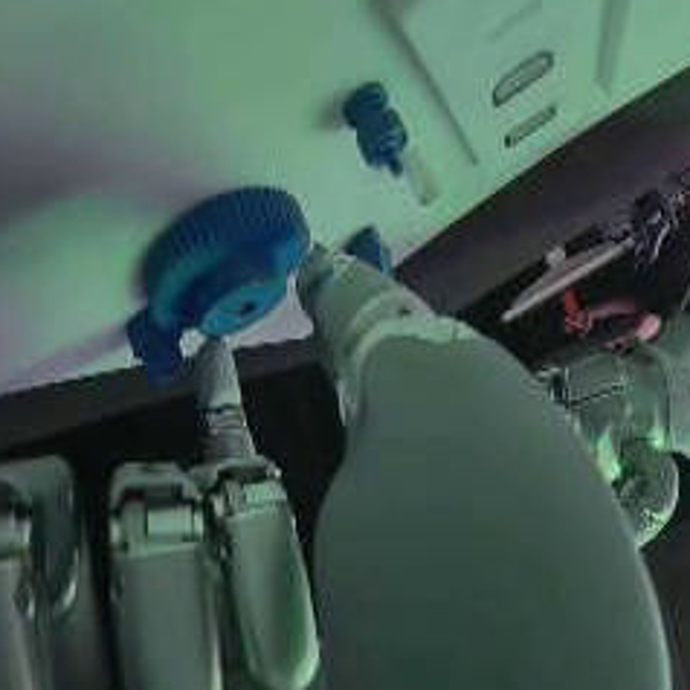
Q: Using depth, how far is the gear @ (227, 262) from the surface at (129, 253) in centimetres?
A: The gear @ (227, 262) and the surface at (129, 253) sit about 3.1 cm from each other.
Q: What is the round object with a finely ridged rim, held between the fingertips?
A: It is a gear wheel.
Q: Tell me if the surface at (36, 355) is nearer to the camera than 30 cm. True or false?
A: true
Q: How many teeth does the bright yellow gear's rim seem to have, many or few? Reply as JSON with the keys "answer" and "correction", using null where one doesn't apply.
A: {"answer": "many", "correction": "The gear is blue, not yellow."}
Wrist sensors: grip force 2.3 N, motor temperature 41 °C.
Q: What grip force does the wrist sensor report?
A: 2.3 N
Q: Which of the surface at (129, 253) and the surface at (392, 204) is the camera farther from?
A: Of the surface at (129, 253) and the surface at (392, 204), the one sitting further away is the surface at (392, 204).
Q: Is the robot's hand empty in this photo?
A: No, it's holding something.
